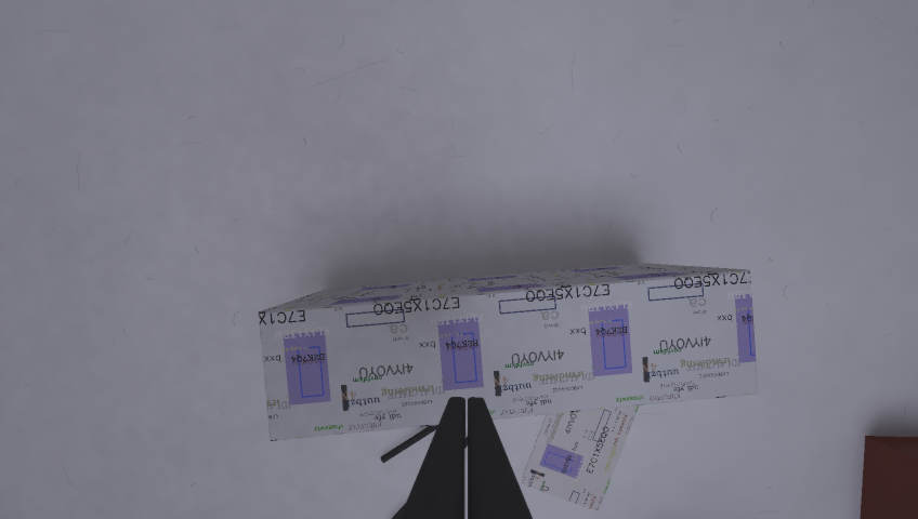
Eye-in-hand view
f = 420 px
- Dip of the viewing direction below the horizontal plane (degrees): 87
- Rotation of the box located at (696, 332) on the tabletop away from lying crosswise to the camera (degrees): 5
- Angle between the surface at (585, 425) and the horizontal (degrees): 0
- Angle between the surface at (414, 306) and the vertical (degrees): 89
